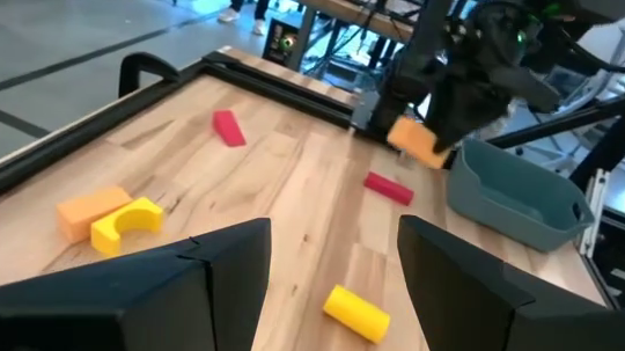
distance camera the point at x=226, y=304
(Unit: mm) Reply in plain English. The estimated depth of the point at x=226, y=304 from the camera is 67 mm.
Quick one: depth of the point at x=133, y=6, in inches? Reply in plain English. The estimated depth of the point at x=133, y=6 from the camera is 135.4 in.
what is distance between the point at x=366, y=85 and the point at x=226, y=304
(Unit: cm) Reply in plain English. The point at x=226, y=304 lies at a distance from the point at x=366, y=85 of about 324.7 cm.
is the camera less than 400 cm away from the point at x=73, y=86 yes
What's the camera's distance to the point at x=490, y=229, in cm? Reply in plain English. In camera coordinates, the point at x=490, y=229 has a depth of 60.3 cm.
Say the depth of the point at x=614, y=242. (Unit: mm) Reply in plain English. The point at x=614, y=242 appears at a camera distance of 732 mm.
